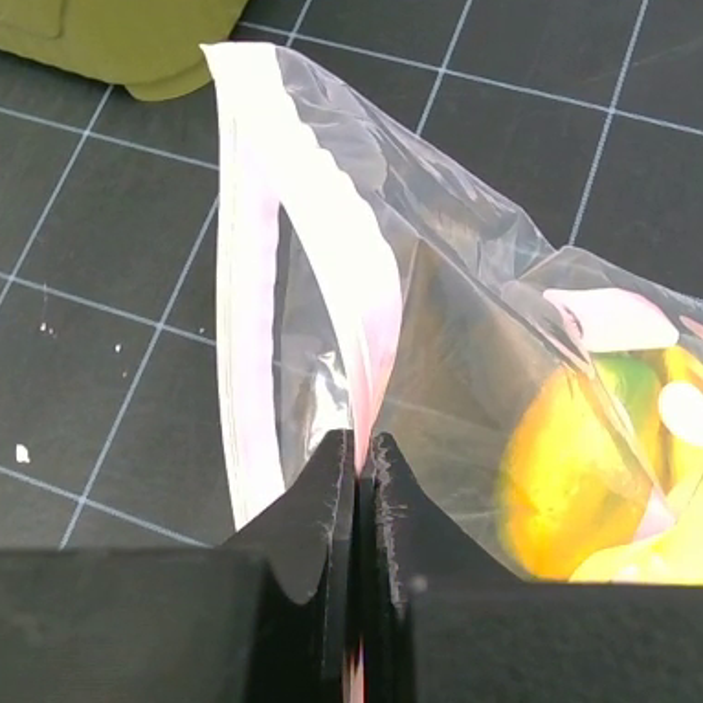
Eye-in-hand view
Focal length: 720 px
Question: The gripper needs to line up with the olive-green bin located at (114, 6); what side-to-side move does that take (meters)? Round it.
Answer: left by 0.13 m

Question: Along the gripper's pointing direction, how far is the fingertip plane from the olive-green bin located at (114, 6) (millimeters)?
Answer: 303 mm

